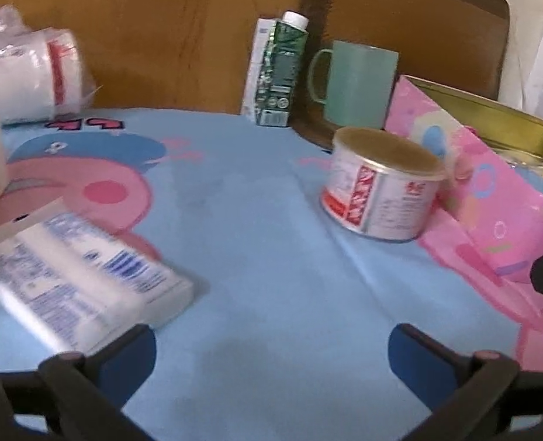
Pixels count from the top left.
- Find the distance between the spot at (185, 407) and the spot at (246, 7). (Unit: cm)
- ~45.5 cm
- Would you say the spot at (246, 7) sits under 21 cm away from the camera?
- no
- Okay, how far behind the spot at (191, 336) does the spot at (469, 254) sit, in cm?
- ~10.5 cm
- i need the depth for the spot at (58, 60)
(Unit: cm)
- ~34.1 cm
- What depth does the camera see the spot at (419, 226) at, in cm?
- ~30.4 cm
- Estimate how far from the lens the spot at (185, 407) is. (Unit: cm)
- ~16.1 cm
- Please estimate how far the spot at (58, 60) lies from the spot at (469, 254). (Unit: cm)
- ~38.2 cm
- what's the real distance the spot at (191, 336) to the spot at (117, 14)
(Unit: cm)
- ~39.4 cm
